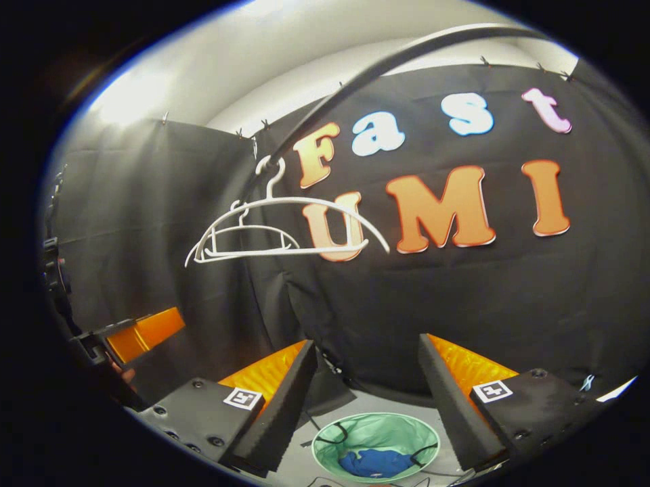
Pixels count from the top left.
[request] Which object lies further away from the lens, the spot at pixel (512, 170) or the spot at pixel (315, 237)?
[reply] Of the spot at pixel (512, 170) and the spot at pixel (315, 237), the one farther from the camera is the spot at pixel (315, 237).
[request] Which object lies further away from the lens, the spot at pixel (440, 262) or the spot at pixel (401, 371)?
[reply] Of the spot at pixel (440, 262) and the spot at pixel (401, 371), the one farther from the camera is the spot at pixel (401, 371).
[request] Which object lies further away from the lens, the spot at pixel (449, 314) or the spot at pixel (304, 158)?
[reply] Of the spot at pixel (449, 314) and the spot at pixel (304, 158), the one farther from the camera is the spot at pixel (304, 158).
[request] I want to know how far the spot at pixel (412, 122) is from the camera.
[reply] The distance between the camera and the spot at pixel (412, 122) comes out to 72.5 cm.
